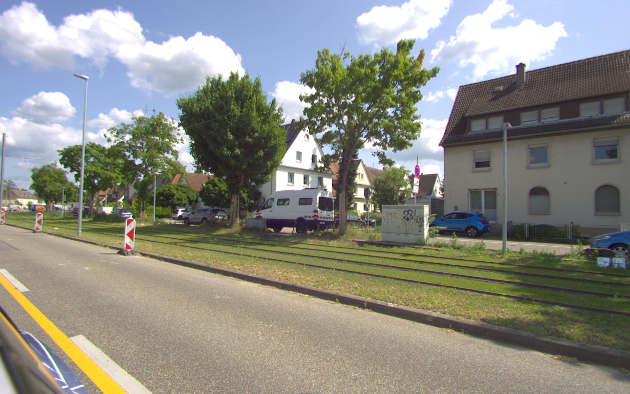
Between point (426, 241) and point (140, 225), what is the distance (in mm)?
26747

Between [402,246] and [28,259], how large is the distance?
12514 millimetres

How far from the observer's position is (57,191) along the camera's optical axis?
69.5 metres

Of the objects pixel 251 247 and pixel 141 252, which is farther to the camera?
pixel 251 247

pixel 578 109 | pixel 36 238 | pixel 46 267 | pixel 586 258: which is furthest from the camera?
pixel 578 109

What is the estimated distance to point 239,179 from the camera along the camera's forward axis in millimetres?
23525

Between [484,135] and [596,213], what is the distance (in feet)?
26.3

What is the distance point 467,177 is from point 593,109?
8125 mm

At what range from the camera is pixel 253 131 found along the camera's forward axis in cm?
2165

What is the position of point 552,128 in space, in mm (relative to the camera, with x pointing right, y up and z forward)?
(15425, 4162, 20852)

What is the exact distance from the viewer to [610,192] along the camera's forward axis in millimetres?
19180

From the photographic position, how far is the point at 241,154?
822 inches

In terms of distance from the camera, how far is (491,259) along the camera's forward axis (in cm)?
1083

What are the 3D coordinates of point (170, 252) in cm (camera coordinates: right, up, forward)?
(-470, -184, 1101)

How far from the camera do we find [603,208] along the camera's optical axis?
19376mm

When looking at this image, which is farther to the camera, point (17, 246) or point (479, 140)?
point (479, 140)

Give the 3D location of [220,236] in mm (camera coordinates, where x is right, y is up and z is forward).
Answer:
(-5379, -2357, 19625)

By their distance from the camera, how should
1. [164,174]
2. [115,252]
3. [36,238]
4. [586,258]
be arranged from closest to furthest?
[586,258] < [115,252] < [36,238] < [164,174]

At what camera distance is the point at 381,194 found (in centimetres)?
5655

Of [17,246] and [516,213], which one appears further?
[516,213]

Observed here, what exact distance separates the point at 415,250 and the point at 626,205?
1505cm

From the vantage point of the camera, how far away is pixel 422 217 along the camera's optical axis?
45.4 ft

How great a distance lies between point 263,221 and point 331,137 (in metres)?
6.48
